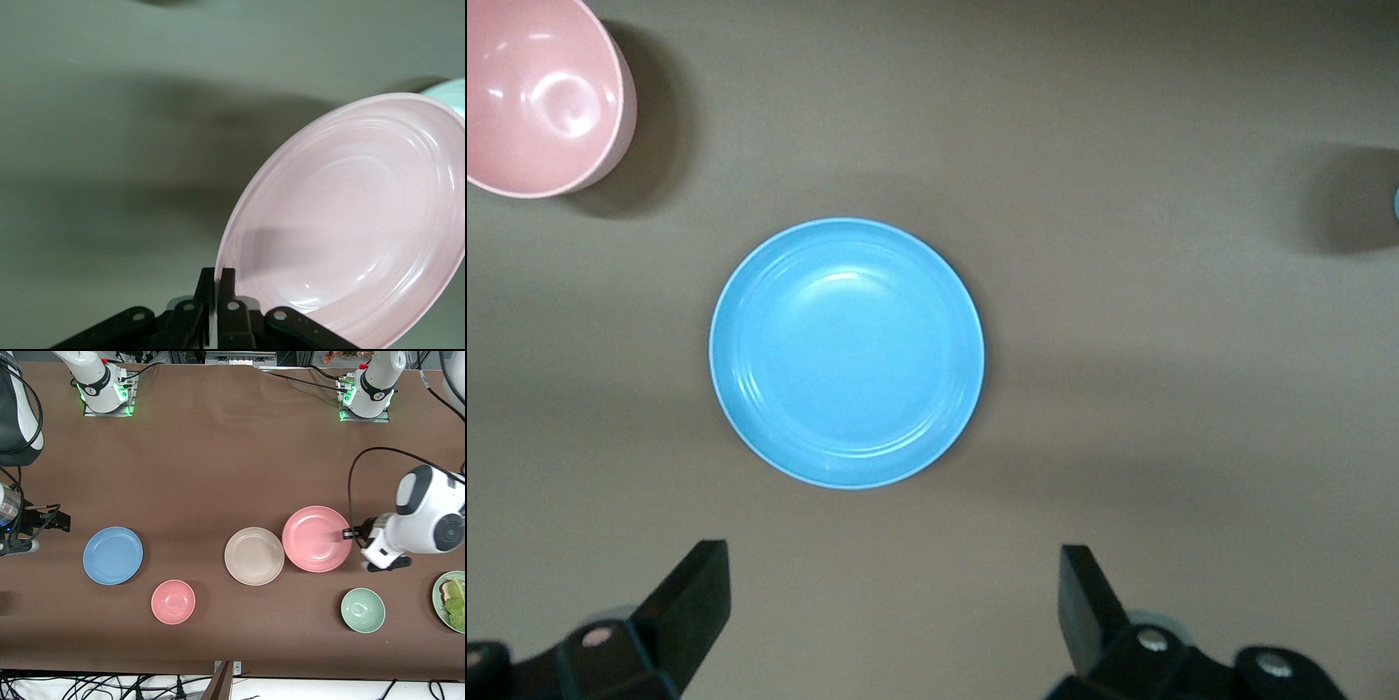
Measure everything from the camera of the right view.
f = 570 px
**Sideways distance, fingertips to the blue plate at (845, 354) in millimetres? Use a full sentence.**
Measured sideways from the fingers, the position of the blue plate at (845, 354) is 55 millimeters to the left.

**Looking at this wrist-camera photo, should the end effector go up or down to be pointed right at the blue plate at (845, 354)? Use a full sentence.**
In the camera picture, the vertical way to aim at the blue plate at (845, 354) is up.

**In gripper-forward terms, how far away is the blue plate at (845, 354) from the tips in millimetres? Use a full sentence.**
Along the gripper's pointing direction, the blue plate at (845, 354) lies ahead of the fingertips by 268 millimeters.

